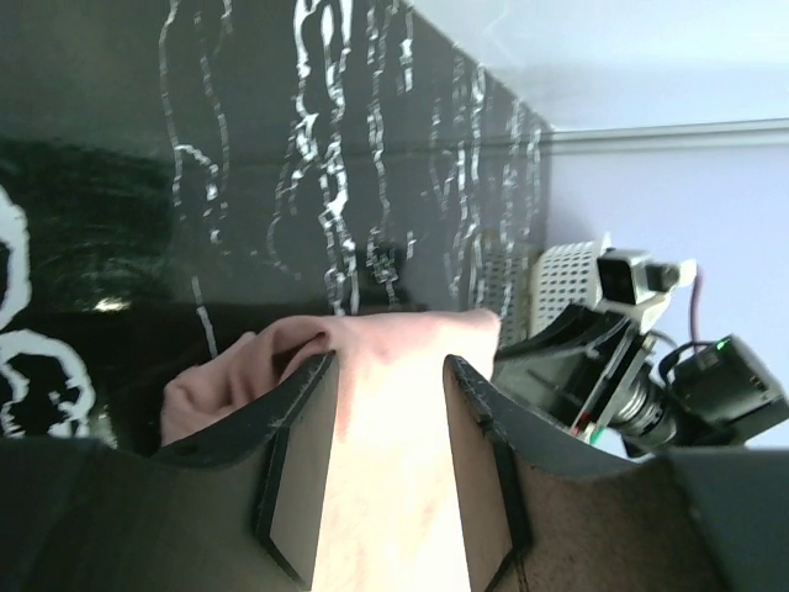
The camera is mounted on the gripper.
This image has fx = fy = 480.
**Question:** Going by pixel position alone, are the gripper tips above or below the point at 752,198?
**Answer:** The gripper tips appear below the point at 752,198 in the photo.

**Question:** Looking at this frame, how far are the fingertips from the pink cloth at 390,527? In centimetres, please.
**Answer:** The pink cloth at 390,527 is 10.8 centimetres away.

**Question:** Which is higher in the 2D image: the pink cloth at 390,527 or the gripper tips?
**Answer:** In the 2D image, the gripper tips appear higher than the pink cloth at 390,527.

